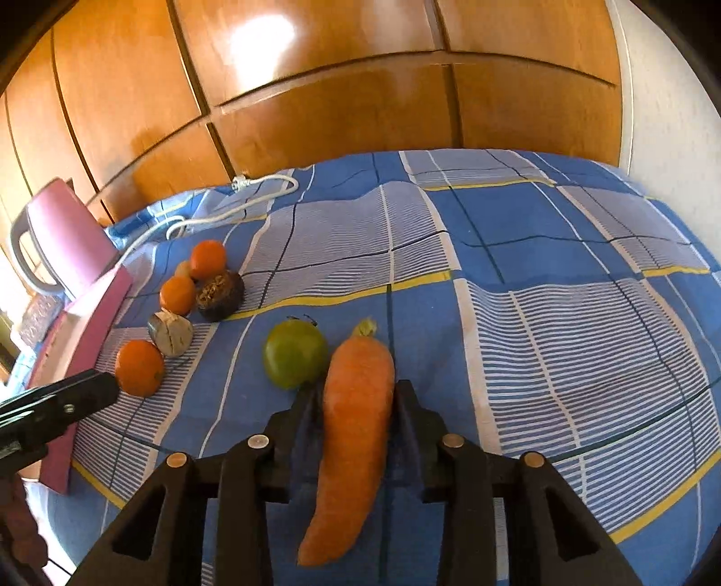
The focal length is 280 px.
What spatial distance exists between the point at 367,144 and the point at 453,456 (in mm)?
431

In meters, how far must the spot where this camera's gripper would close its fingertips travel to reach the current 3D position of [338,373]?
0.027

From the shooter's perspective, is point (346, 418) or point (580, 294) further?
point (580, 294)

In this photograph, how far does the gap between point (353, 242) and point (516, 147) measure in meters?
0.373

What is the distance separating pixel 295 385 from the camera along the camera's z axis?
123 mm

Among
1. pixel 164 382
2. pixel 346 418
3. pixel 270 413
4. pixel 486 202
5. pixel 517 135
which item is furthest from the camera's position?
pixel 517 135

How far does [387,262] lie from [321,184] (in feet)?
0.637

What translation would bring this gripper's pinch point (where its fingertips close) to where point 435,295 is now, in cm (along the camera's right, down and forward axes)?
(4.4, -4.7, 2.1)

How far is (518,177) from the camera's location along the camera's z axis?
24.2 centimetres

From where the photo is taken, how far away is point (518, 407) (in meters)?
0.097

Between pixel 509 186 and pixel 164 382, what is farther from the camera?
pixel 509 186

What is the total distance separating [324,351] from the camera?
0.418 feet

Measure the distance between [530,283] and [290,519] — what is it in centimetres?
17.7

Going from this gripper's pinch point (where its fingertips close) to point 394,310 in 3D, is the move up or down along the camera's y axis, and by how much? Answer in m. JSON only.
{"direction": "up", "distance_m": 0.039}

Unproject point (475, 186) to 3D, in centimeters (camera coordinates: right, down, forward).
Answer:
(12.5, -13.1, 24.4)

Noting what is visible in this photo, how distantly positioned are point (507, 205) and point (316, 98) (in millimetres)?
316

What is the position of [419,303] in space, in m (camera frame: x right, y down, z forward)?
(0.036, -0.006, 0.151)

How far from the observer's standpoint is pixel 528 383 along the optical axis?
10.3 cm

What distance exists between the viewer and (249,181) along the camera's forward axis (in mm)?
396

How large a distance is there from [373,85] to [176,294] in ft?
1.239

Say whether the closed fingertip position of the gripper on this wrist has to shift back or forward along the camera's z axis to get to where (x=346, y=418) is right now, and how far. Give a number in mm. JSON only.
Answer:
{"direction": "back", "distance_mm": 35}

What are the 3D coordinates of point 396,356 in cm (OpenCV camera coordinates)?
(2.1, 2.0, 13.3)

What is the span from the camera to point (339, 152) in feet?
1.265

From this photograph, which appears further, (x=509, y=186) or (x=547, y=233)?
(x=509, y=186)

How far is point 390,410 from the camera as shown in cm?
10.2

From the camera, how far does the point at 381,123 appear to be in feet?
1.139

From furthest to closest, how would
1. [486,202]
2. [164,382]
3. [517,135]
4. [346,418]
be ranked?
[517,135] → [486,202] → [164,382] → [346,418]
